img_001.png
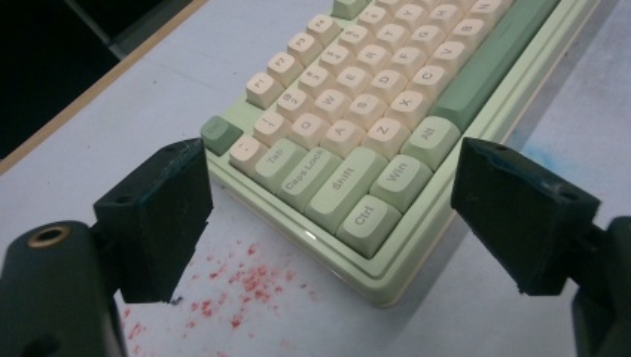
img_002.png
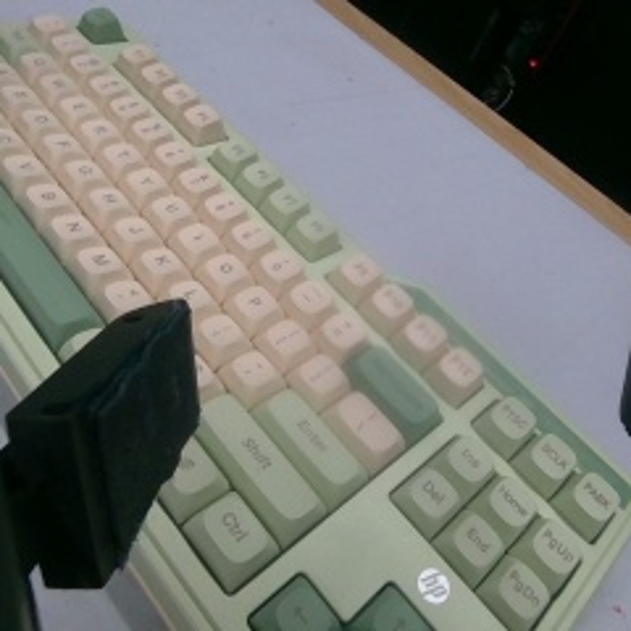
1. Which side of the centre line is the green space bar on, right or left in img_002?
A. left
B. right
A
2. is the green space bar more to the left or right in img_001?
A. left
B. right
B
